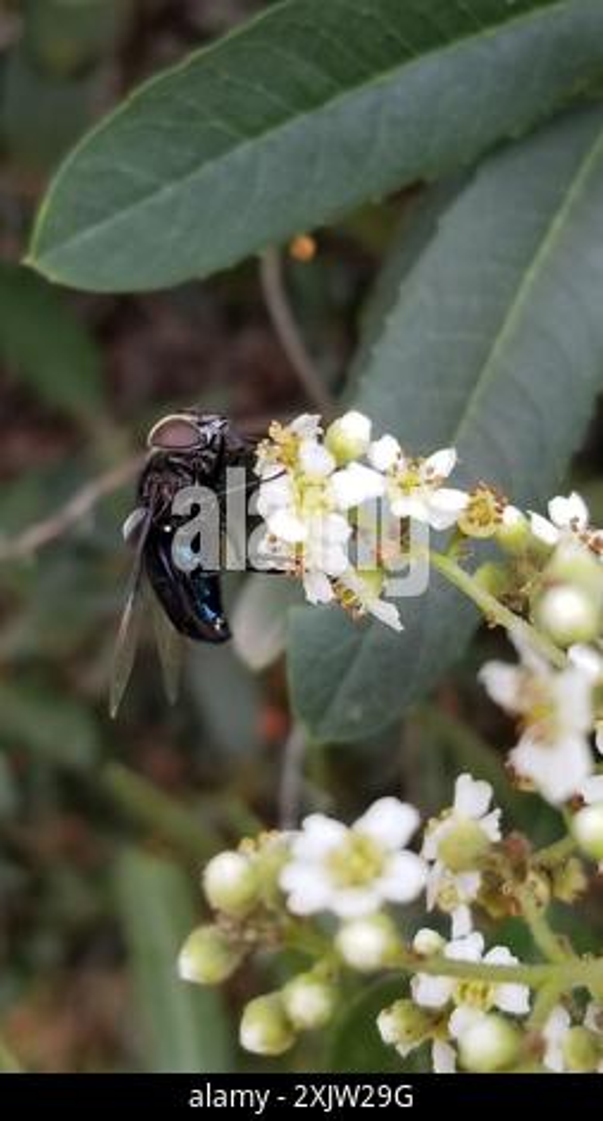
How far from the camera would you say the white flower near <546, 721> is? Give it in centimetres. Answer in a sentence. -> It's about 17.6 cm away.
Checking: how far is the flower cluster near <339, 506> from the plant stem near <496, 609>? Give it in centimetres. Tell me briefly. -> Looks like 1.4 cm.
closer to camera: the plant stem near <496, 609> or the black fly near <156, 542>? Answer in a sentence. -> The plant stem is nearer.
